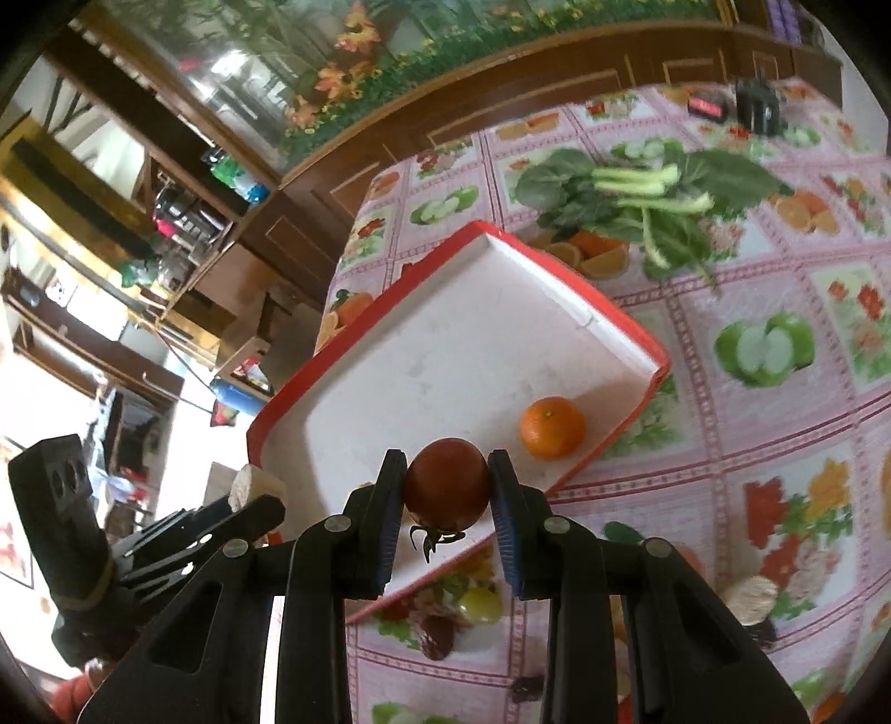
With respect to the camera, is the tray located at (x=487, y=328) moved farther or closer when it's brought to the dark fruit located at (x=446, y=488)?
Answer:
Closer
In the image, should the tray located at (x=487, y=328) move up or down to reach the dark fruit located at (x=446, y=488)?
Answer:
Down
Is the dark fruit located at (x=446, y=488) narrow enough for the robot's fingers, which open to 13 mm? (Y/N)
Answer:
N
